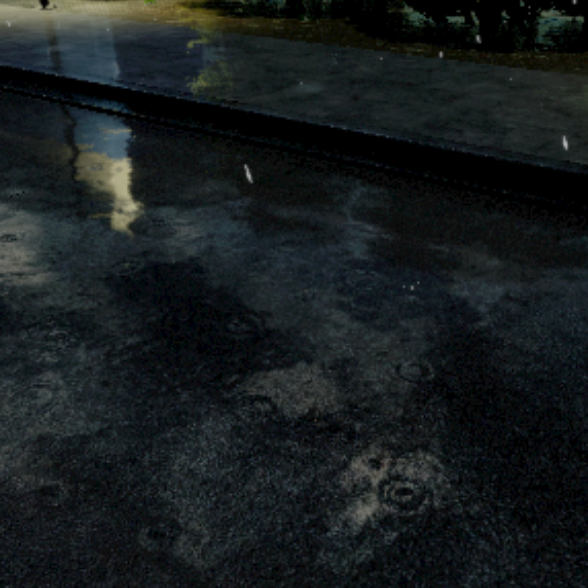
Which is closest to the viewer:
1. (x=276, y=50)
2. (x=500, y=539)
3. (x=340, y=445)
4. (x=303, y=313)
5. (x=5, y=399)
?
(x=500, y=539)

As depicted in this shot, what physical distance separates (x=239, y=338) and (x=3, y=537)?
187cm

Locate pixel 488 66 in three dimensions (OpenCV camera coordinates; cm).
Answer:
(349, -405, 1158)

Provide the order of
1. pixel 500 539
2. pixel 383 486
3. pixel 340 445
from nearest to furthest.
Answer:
pixel 500 539
pixel 383 486
pixel 340 445

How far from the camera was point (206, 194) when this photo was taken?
6811 mm

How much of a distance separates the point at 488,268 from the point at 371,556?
305cm

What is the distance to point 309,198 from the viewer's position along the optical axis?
6.70 m

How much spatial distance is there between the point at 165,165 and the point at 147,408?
4388 mm

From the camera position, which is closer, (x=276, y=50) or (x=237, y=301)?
(x=237, y=301)

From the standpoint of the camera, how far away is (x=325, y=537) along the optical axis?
297 cm

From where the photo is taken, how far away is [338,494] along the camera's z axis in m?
3.19

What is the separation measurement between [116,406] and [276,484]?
44.5 inches

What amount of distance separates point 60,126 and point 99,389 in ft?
20.0

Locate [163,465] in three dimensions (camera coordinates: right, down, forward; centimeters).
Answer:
(-66, 88, 341)

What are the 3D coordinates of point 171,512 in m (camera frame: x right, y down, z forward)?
(-0.56, 1.03, 3.13)

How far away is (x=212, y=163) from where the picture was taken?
302 inches

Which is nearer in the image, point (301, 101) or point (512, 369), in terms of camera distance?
point (512, 369)

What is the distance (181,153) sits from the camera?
8023mm

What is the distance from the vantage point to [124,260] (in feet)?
18.0

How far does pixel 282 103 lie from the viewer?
29.8ft

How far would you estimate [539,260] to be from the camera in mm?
5417

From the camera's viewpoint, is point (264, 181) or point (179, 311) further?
point (264, 181)

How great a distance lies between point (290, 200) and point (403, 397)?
10.7 feet
